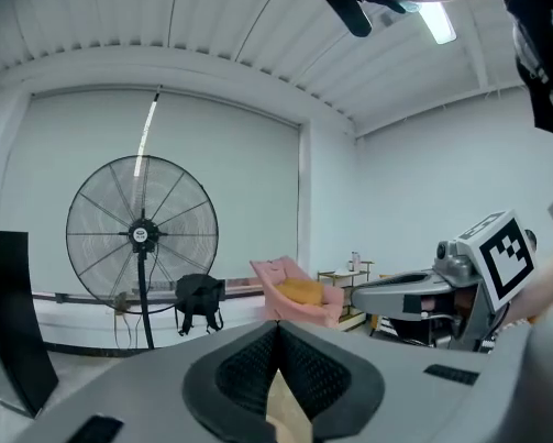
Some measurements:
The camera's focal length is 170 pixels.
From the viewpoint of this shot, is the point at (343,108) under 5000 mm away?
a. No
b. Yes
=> b
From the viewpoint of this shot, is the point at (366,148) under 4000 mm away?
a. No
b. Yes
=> b
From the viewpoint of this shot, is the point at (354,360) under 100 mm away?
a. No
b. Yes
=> b
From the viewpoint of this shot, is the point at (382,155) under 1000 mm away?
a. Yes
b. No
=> b
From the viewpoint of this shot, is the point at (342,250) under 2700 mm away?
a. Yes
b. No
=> a
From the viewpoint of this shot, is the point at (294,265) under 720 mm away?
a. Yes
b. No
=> b
